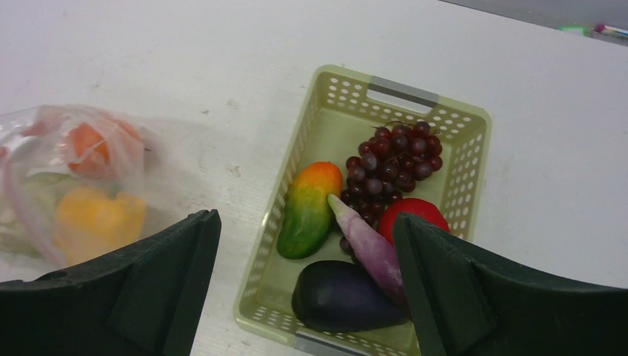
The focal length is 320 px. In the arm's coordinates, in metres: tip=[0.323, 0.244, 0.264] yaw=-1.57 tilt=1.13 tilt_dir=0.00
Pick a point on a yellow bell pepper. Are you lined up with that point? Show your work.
Yellow bell pepper: at (98, 222)
Where the gripper would land if it went straight down: (305, 243)
Gap right in the picture ~ -0.198 m
Gap up in the picture ~ 0.016 m
Picture right, in the arm's axes = (cos(yaw), sin(yaw)) = (cos(-1.57), sin(-1.57)) = (0.001, -1.000)
Picture up, in the arm's axes = (-sin(yaw), cos(yaw)) = (1.000, 0.001)
Move = gap right * picture right + gap up * picture up = -0.198 * (0.001, -1.000) + 0.016 * (1.000, 0.001) = (0.016, 0.198) m
Target = tip + move = (0.323, 0.244) + (0.016, 0.198) = (0.339, 0.442) m
Length of the move = sqrt(0.016**2 + 0.198**2) = 0.199 m
Lined up (within 0.02 m)? 0.199 >= 0.02, so no
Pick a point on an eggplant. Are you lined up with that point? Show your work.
Eggplant: at (341, 303)
Where the gripper would land if it went straight down: (305, 243)
Gap right in the picture ~ 0.035 m
Gap up in the picture ~ -0.059 m
Picture right, in the arm's axes = (cos(yaw), sin(yaw)) = (cos(-1.57), sin(-1.57)) = (0.001, -1.000)
Picture up, in the arm's axes = (-sin(yaw), cos(yaw)) = (1.000, 0.001)
Move = gap right * picture right + gap up * picture up = 0.035 * (0.001, -1.000) + (-0.059) * (1.000, 0.001) = (-0.059, -0.035) m
Target = tip + move = (0.323, 0.244) + (-0.059, -0.035) = (0.264, 0.209) m
Length of the move = sqrt((-0.059)**2 + (-0.035)**2) = 0.069 m
Lined up (within 0.02 m)? 0.069 >= 0.02, so no
